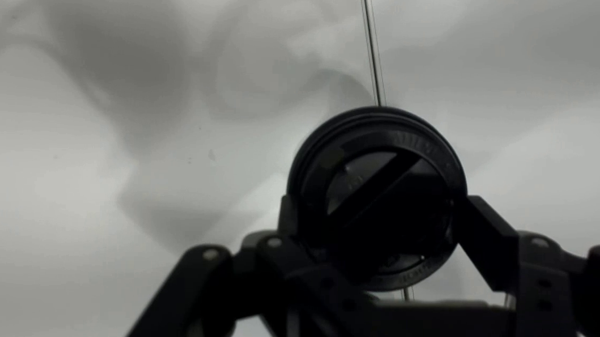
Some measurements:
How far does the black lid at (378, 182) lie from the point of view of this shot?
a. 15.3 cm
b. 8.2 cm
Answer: a. 15.3 cm
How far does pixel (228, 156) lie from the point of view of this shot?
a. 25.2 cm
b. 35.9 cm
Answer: a. 25.2 cm
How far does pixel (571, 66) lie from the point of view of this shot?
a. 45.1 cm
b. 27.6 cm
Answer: b. 27.6 cm
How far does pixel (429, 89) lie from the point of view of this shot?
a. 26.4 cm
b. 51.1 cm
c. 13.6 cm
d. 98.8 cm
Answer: a. 26.4 cm
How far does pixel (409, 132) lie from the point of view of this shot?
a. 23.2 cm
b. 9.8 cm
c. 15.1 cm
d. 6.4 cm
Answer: c. 15.1 cm
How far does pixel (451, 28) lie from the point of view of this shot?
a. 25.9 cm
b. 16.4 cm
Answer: a. 25.9 cm
